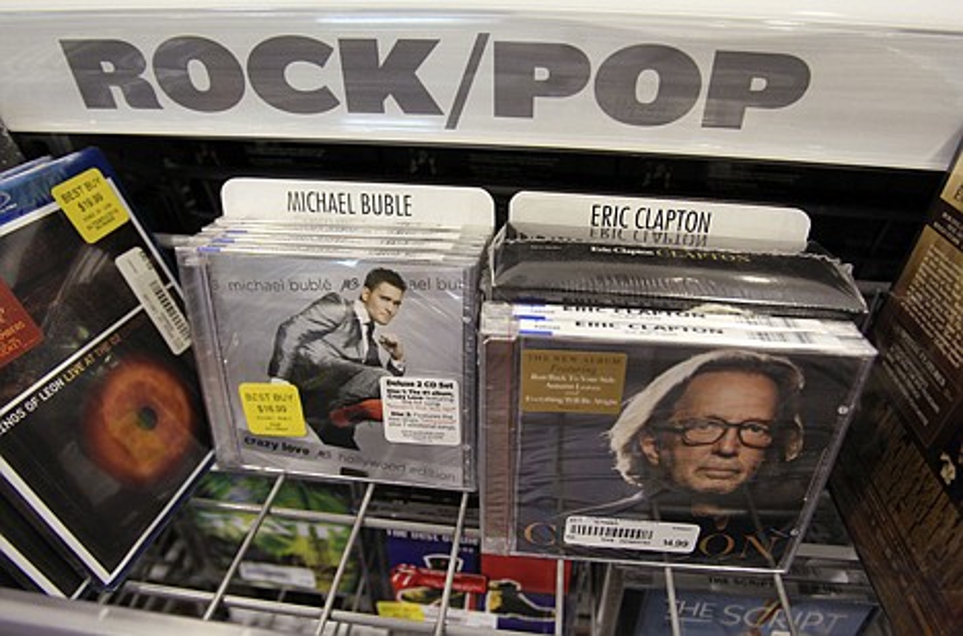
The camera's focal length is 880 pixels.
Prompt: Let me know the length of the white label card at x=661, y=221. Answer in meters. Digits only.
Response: 0.12

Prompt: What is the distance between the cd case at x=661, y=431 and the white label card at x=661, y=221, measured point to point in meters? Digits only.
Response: 0.09

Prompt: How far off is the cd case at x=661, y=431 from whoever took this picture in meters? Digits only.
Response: 0.35

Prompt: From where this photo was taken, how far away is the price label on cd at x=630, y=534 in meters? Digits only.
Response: 0.37

